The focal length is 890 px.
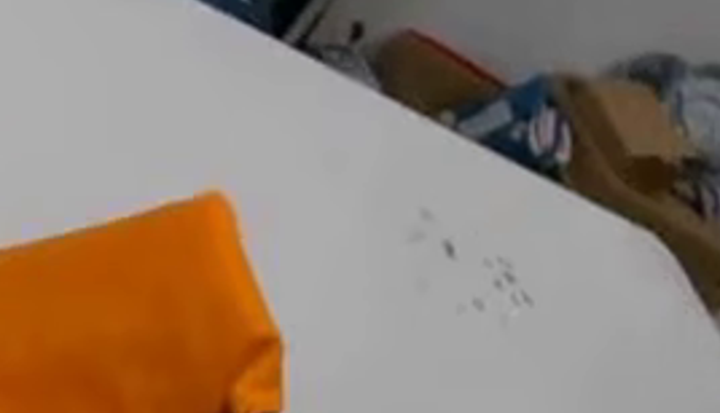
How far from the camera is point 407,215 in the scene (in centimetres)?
58.1

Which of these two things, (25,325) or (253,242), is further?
(253,242)

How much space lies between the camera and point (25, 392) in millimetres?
260

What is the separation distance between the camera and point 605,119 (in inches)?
87.47

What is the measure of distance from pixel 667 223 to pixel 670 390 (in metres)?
1.629

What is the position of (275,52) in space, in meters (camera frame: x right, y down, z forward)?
(-0.060, -0.106, 0.613)

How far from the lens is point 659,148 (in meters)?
2.175

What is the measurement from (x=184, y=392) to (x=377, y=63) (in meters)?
2.013

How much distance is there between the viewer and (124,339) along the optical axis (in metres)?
0.258

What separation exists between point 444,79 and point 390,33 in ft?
0.580

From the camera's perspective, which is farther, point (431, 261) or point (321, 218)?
point (431, 261)

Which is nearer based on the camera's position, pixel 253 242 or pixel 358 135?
pixel 253 242

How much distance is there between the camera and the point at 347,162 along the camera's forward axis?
575mm

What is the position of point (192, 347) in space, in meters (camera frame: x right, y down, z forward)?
(-0.050, 0.042, 0.258)

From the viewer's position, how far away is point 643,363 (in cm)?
66.8

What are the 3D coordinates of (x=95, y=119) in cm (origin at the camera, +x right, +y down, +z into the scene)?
(-13.3, -4.4, 43.2)

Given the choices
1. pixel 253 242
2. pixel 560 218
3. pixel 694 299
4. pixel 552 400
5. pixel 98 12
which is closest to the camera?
pixel 253 242

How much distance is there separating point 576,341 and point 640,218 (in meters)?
1.632

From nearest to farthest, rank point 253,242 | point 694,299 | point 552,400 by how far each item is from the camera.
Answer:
point 253,242, point 552,400, point 694,299

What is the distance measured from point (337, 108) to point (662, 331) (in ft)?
1.028

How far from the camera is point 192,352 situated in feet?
0.846

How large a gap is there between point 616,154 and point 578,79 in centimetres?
29.7

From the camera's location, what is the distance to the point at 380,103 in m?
0.668
